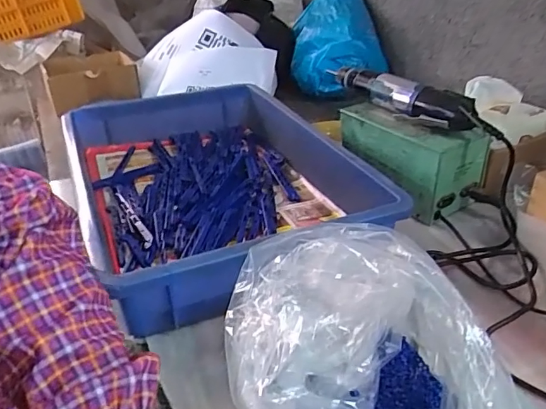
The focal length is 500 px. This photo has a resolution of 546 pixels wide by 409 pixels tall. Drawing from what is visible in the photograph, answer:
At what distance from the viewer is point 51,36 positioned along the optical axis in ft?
4.16

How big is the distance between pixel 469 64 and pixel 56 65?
729 mm

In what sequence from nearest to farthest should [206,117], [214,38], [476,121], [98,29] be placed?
1. [476,121]
2. [206,117]
3. [214,38]
4. [98,29]

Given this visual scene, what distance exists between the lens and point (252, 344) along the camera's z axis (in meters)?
0.33

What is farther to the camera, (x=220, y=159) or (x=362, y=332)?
(x=220, y=159)

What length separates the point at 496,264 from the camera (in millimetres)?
508

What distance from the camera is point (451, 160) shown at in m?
0.54

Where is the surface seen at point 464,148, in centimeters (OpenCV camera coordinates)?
(21.0, -6.1, 55.1)

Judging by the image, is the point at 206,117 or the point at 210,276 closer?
the point at 210,276

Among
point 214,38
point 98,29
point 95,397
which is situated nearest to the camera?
point 95,397

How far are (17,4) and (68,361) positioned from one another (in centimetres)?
127.1

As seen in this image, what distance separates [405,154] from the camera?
22.25 inches

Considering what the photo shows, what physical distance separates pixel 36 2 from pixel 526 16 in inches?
45.51

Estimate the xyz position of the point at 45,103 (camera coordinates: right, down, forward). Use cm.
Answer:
(-40.9, -18.2, 90.4)

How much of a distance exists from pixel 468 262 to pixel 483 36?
41.7 centimetres

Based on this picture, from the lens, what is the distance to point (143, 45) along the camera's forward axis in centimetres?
168.0

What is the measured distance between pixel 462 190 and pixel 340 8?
0.50m

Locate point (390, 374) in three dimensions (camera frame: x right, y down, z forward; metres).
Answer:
(0.088, 0.128, 0.380)

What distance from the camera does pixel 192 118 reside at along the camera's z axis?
2.523 feet

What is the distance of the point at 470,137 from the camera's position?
21.54 inches

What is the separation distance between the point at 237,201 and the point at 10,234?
0.32 m

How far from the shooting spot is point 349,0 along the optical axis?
0.92 meters

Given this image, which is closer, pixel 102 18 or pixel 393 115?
pixel 393 115
